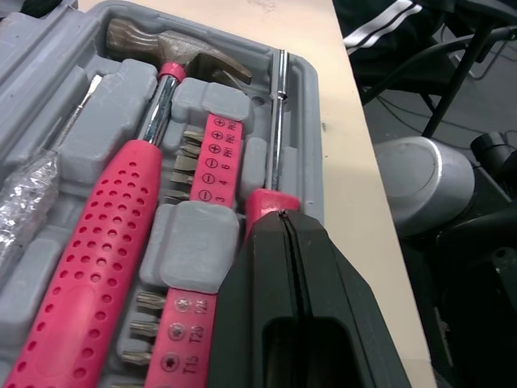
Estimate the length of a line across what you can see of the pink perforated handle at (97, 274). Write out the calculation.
Real size ≈ 2.1 cm
Endpoints: (60, 258), (128, 288)
Apparent size = √((128 − 60)² + (288 − 258)²) = 74 px
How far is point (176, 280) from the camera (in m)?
0.097
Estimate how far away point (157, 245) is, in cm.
10.4
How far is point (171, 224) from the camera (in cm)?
10.7
